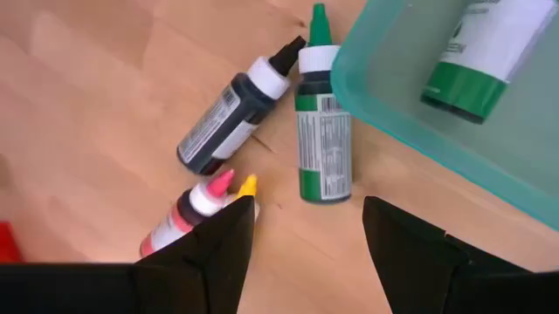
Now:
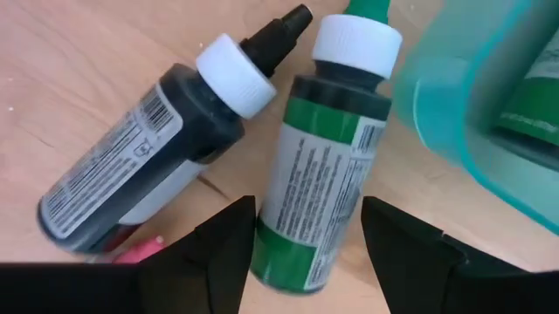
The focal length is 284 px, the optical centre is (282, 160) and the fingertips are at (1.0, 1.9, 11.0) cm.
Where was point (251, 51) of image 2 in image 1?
[274, 63]
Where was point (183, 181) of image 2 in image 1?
[243, 135]
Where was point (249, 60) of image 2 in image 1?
[273, 68]
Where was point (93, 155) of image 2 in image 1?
[201, 121]
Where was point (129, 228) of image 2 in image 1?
[218, 161]
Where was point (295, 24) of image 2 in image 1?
[295, 46]
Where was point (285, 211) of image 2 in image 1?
[301, 154]
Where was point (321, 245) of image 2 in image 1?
[322, 169]
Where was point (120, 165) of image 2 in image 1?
[212, 124]
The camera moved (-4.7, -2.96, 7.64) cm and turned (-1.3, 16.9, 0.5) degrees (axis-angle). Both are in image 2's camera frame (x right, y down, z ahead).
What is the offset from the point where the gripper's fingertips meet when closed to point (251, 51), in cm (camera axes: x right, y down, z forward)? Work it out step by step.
In image 1: (274, 63)
Lens distortion: small
Without the rotation = (274, 63) rotated by (1.3, -16.9, -0.5) degrees = (185, 51)
Shift in x = 185 - 251 = -66 px
Pixels from centre = 185 - 282 = -97 px
Depth = (focal length × move right - pixels from centre × move ahead) / shift = (284 × (-4.7) - (-97) × 7.64) / (-66) = (-1334.8 - (-741.08)) / (-66) = -593.72 / (-66) = 9.0 cm
Right of the camera = (x - centre x) × depth / focal length = (251 - 282) × 9.0 / 284 = -1.0 cm
Down from the camera = (y - centre y) × depth / focal length = (51 - 160) × 9.0 / 284 = -3.5 cm
From the fingertips = (right, down, depth) - fingertips = (-1.0, -3.5, 9.0) - (1.0, 1.9, 11.0) = (-2.0, -5.4, -2.0) cm
Between the fingers? no
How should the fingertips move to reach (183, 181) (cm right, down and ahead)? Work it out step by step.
In image 1: (243, 135)
Lens distortion: small
Without the rotation = (243, 135) rotated by (1.3, -16.9, -0.5) degrees = (151, 127)
Shift in y = 127 - 181 = -54 px
Pixels from centre = 127 - 160 = -33 px
Depth = (focal length × move down - pixels from centre × move ahead) / shift = (284 × (-2.96) - (-33) × 7.64) / (-54) = (-840.64 - (-252.12)) / (-54) = -588.52 / (-54) = 10.9 cm
Right of the camera = (x - centre x) × depth / focal length = (183 - 282) × 10.9 / 284 = -3.8 cm
Down from the camera = (y - centre y) × depth / focal length = (181 - 160) × 10.9 / 284 = 0.8 cm
From the fingertips = (right, down, depth) - fingertips = (-3.8, 0.8, 10.9) - (1.0, 1.9, 11.0) = (-4.8, -1.1, -0.1) cm
Between the fingers? maybe
